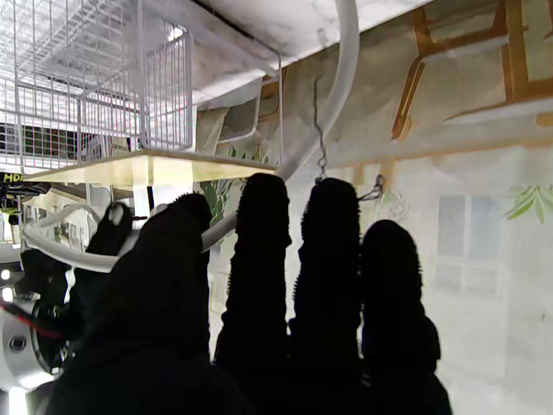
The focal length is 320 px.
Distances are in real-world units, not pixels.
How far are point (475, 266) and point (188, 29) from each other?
0.51 meters

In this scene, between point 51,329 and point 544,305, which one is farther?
point 544,305

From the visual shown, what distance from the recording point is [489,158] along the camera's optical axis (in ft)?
1.65

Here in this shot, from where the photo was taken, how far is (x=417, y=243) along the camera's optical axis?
1.803 ft

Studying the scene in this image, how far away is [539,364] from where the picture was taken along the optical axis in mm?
427

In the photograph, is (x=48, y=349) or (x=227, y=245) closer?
(x=48, y=349)

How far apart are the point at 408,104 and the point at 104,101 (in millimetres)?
579

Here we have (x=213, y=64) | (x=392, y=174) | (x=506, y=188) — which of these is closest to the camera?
(x=506, y=188)

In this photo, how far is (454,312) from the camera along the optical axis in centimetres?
49.9

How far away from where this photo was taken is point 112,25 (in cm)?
38.3

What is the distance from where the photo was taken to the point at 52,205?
225.5 centimetres

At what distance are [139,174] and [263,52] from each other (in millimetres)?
260

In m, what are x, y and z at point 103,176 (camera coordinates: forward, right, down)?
(0.450, -0.261, -0.047)

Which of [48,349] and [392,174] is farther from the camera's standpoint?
[392,174]

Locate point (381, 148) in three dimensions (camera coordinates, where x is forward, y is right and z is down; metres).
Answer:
(0.623, 0.196, -0.110)

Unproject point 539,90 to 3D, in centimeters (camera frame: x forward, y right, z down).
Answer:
(48.0, 36.5, -16.3)

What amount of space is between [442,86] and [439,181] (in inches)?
6.53

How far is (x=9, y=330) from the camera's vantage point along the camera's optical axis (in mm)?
227

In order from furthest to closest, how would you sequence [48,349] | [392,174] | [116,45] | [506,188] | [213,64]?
[392,174]
[213,64]
[506,188]
[116,45]
[48,349]

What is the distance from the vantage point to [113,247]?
0.22 meters

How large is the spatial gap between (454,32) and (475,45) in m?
0.05

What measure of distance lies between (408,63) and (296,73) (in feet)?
0.94

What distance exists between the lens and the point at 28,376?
229 mm
